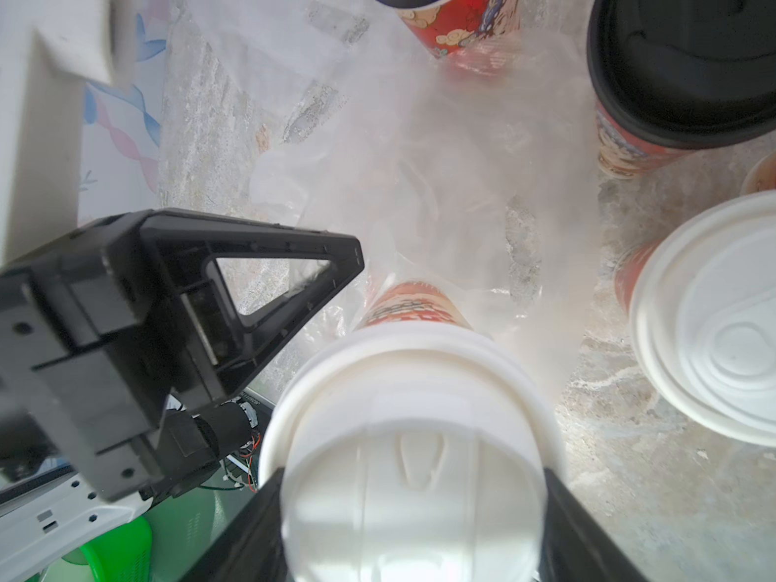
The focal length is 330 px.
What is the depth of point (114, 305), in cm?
8.5
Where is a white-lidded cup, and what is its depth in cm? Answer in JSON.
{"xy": [427, 495], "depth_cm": 7.3}
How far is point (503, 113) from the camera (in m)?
0.311
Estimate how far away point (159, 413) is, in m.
0.102
